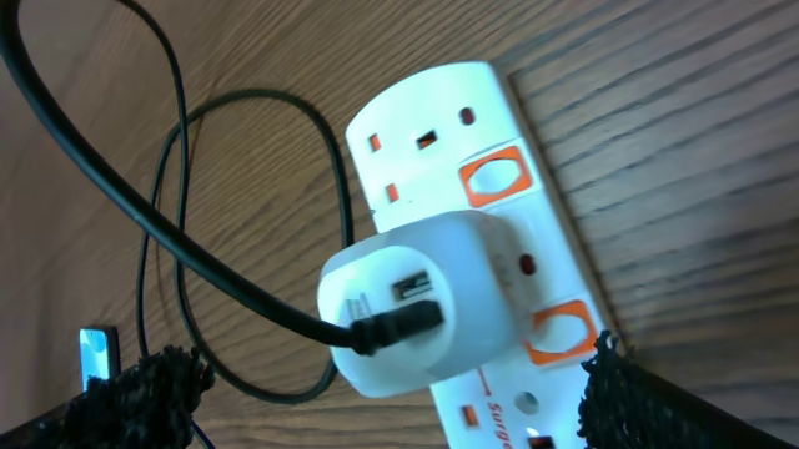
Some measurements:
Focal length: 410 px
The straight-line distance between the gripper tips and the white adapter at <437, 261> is 31 mm.
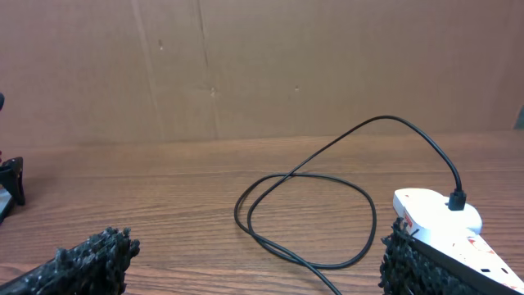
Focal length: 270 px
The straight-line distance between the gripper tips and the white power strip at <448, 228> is 264 mm.
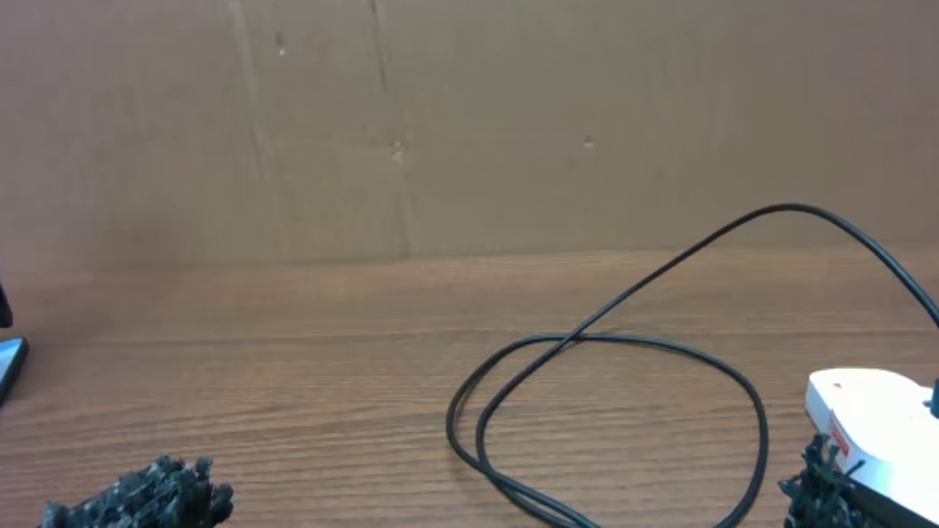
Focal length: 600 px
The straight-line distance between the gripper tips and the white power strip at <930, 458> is 264 mm.
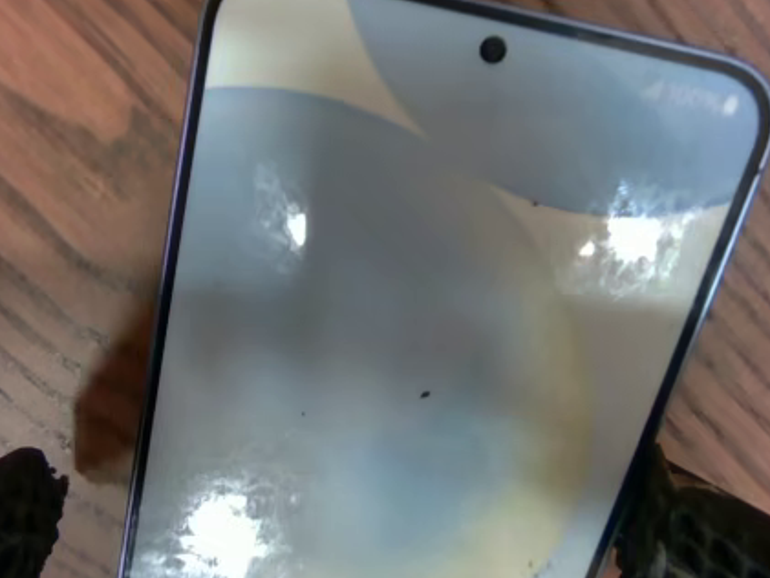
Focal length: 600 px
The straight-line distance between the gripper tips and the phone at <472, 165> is 54 mm.
